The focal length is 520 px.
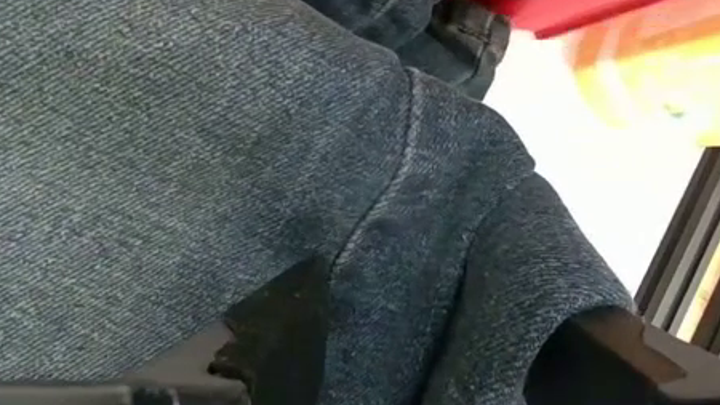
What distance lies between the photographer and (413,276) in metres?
0.117

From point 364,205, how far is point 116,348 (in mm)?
63

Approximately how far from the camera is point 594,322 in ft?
0.241

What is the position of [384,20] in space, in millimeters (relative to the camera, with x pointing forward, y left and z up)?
(190, -9, 68)

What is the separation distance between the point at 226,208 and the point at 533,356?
0.072m

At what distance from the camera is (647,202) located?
0.941 ft

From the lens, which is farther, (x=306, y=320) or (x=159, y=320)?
(x=159, y=320)

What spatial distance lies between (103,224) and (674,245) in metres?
0.292

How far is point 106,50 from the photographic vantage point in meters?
0.110

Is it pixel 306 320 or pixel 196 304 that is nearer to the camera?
pixel 306 320

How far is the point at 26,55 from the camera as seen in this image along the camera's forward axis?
0.108 metres

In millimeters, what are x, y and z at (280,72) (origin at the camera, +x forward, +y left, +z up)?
(116, 18, 29)

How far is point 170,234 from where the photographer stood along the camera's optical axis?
0.116 m

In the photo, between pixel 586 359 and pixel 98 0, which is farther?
pixel 98 0

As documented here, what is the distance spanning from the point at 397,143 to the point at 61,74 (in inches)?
2.92

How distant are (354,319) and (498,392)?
0.036 m

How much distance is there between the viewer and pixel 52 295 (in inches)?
4.40

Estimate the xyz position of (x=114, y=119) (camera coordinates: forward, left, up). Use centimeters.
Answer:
(11.2, 5.3, 1.8)

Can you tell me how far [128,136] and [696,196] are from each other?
0.989 ft

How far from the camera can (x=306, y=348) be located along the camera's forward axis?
8.1 cm

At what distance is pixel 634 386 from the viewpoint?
6.1 cm
